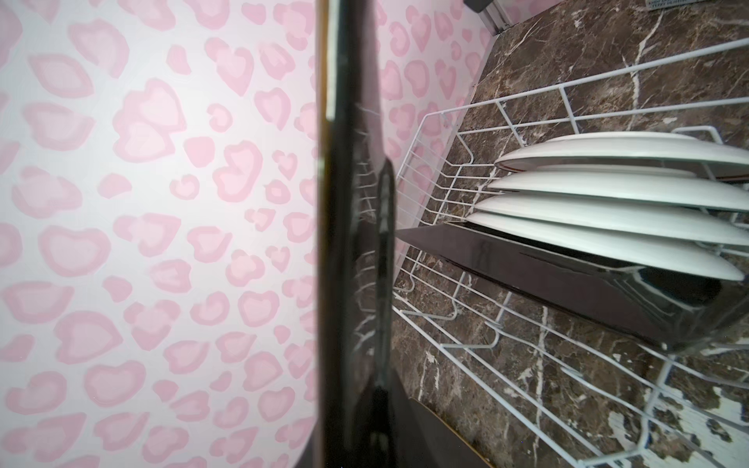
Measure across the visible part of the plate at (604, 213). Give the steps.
Real span ≈ 2.1 cm
Edge pixels: (611, 229), (615, 199)
Apparent span = √((615 − 611)² + (229 − 199)²) = 30 px
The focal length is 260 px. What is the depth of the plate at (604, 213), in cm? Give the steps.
Depth = focal length × real span ÷ apparent span = 260 × 2.1 ÷ 30 = 18.2 cm
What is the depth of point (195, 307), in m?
0.445
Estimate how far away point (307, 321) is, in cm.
54.1
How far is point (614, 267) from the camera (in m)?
0.168
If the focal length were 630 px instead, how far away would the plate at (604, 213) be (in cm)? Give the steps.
Depth = focal length × real span ÷ apparent span = 630 × 2.1 ÷ 30 = 44.1 cm
